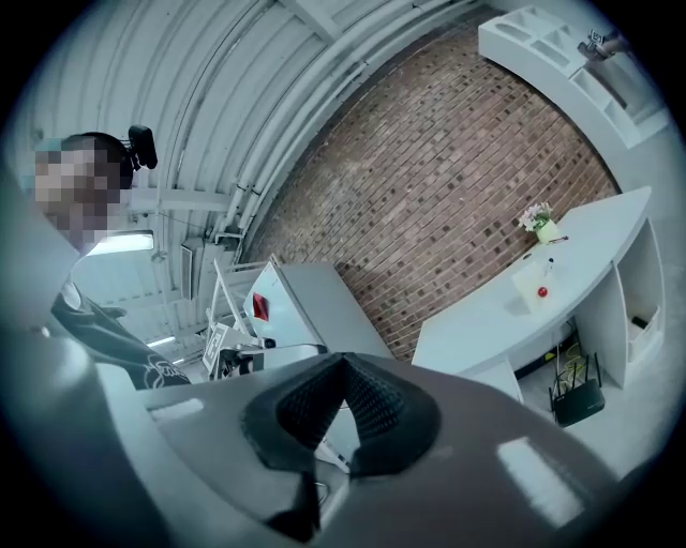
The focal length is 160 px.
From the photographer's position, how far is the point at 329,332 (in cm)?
83.0

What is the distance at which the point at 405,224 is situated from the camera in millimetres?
997

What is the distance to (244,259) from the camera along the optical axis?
2.182m

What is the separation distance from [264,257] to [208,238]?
2.712 feet

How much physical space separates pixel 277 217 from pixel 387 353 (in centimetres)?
168.9

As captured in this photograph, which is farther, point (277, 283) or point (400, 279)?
point (400, 279)

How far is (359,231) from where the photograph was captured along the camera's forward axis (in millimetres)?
1179

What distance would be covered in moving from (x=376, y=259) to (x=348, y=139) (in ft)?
3.315

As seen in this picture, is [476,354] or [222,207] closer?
[476,354]

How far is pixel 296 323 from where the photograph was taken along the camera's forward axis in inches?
30.22

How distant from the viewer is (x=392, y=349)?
1159mm

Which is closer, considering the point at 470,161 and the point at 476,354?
the point at 476,354

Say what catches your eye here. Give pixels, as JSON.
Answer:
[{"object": "holder", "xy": [531, 286]}]

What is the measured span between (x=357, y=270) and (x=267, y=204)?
1356 millimetres

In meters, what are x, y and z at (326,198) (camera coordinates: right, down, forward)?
(-0.140, -0.629, 1.291)

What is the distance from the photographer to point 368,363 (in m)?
0.094

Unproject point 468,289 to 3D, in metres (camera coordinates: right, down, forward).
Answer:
(0.767, 0.101, 0.840)

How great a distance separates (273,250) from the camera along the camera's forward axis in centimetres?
176.1
